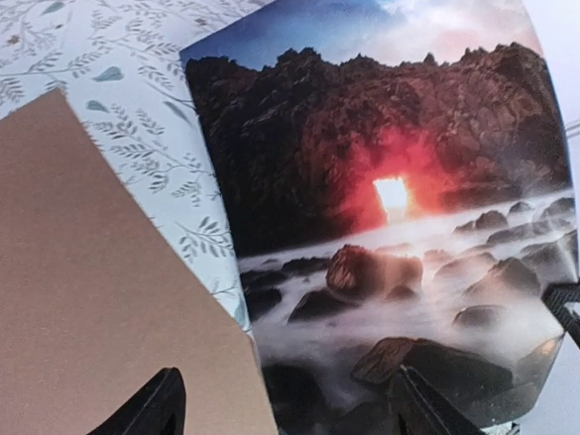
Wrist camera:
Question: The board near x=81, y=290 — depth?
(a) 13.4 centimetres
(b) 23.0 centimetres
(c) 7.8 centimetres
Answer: (b) 23.0 centimetres

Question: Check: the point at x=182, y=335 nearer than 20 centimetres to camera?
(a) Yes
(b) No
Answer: (b) No

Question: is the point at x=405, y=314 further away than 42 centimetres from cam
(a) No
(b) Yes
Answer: (a) No

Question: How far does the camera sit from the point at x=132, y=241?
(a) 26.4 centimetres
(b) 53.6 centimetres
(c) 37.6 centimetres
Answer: (a) 26.4 centimetres

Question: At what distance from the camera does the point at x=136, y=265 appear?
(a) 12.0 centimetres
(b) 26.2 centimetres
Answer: (b) 26.2 centimetres

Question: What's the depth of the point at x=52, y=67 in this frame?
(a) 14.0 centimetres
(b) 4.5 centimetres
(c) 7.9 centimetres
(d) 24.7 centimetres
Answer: (d) 24.7 centimetres

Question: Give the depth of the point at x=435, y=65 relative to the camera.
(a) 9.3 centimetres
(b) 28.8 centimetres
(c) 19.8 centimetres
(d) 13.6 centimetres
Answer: (c) 19.8 centimetres

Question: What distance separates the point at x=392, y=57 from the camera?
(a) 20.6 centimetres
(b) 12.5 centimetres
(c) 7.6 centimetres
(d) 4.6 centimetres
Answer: (a) 20.6 centimetres

